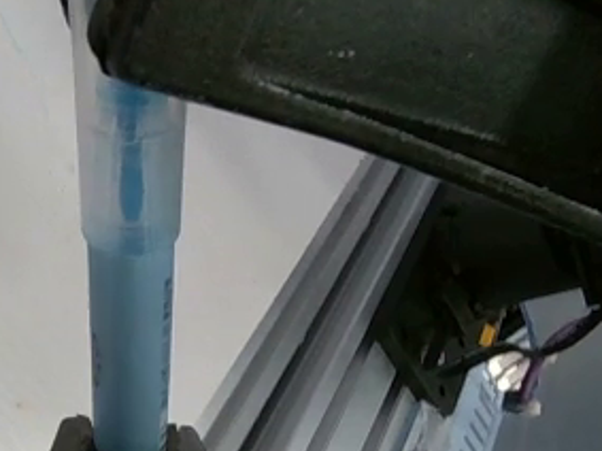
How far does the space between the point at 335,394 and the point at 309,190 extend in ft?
0.332

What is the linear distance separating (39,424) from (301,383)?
0.143 m

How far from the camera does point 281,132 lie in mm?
415

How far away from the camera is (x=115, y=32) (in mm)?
80

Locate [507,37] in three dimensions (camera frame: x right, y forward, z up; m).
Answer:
(0.022, 0.101, 0.021)

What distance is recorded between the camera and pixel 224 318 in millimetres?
344

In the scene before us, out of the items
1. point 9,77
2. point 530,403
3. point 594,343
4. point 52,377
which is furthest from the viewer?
point 594,343

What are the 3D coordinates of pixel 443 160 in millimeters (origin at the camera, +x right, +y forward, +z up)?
(16, 100, 7)

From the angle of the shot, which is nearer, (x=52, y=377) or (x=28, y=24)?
(x=52, y=377)

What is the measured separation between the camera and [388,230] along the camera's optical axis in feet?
1.516

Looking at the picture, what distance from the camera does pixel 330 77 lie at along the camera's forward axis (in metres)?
0.093

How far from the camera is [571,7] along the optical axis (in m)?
0.103

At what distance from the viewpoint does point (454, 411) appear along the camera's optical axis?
0.456 meters

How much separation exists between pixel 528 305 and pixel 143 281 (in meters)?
0.494

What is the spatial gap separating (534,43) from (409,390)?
0.349 m

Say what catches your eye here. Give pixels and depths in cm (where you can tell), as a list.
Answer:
- clear cap (109, 139)
- blue pen (130, 352): 11.1 cm

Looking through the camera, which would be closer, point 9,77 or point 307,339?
point 9,77

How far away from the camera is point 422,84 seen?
0.099 metres
